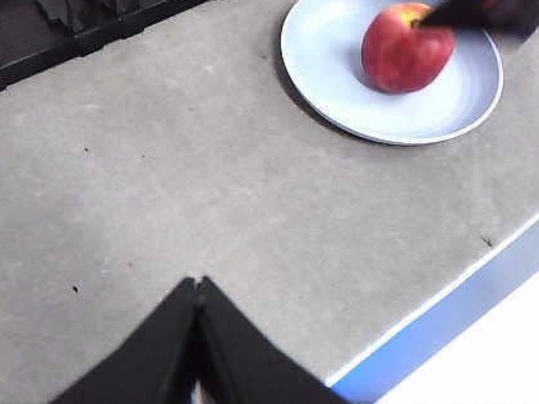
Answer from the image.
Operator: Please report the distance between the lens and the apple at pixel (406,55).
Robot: It's roughly 18.9 inches from the lens.
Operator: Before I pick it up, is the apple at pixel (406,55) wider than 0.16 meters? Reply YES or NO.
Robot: NO
